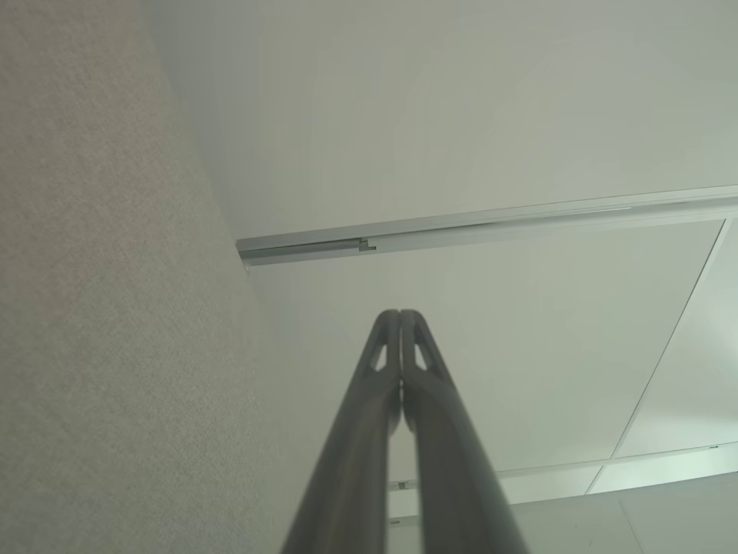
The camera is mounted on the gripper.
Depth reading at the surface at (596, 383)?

approximately 0.99 metres

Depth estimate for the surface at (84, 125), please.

approximately 0.22 metres

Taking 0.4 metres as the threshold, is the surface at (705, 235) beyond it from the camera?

yes

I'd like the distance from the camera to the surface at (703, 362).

approximately 0.94 metres

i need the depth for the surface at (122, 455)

approximately 0.22 metres

